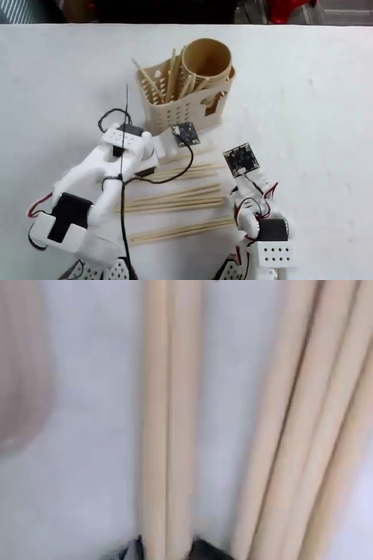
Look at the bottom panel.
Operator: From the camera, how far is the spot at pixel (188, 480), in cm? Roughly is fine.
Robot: 11 cm
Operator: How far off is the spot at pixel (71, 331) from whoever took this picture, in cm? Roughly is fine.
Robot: 10 cm
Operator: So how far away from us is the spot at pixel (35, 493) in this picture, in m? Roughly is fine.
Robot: 0.11 m
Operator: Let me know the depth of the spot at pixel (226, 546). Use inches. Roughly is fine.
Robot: 5 in
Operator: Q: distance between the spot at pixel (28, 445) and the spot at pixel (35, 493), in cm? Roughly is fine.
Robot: 1 cm
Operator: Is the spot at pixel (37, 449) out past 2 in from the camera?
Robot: yes
